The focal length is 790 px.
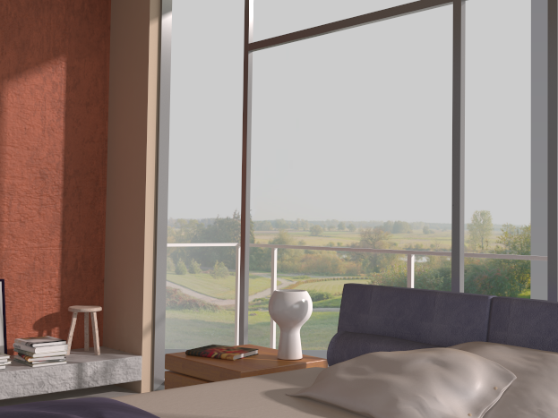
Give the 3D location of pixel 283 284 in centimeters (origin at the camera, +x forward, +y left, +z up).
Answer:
(2277, -13, -215)

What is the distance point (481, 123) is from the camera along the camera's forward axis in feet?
75.5

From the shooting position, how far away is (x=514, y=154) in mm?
23035

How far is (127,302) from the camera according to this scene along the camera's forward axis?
5.98 m

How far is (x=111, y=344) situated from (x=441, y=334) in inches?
135

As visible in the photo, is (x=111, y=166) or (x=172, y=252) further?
(x=172, y=252)

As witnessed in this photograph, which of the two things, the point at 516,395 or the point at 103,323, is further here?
the point at 103,323

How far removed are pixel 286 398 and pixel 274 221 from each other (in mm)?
19724

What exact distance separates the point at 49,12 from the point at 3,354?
2.53 meters

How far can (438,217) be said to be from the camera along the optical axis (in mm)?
22929

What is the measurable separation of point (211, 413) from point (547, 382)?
1.16 m

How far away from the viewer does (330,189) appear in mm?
22851

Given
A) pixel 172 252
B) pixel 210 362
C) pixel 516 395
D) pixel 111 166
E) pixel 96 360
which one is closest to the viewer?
pixel 516 395

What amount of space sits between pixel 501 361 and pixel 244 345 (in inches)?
73.6

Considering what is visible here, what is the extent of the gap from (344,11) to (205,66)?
4353mm

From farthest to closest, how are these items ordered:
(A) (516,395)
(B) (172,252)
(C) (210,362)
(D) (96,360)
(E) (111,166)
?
(B) (172,252) → (E) (111,166) → (D) (96,360) → (C) (210,362) → (A) (516,395)

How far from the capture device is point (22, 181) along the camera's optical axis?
19.1 feet

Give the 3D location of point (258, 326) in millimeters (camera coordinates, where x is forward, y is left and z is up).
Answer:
(22718, 582, -3337)

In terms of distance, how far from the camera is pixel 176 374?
403 cm

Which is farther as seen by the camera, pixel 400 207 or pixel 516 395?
pixel 400 207

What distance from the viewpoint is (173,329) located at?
22.7 m

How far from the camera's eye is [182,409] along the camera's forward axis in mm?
2879

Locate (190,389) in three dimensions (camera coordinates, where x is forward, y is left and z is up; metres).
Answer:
(3.22, 0.36, -0.73)
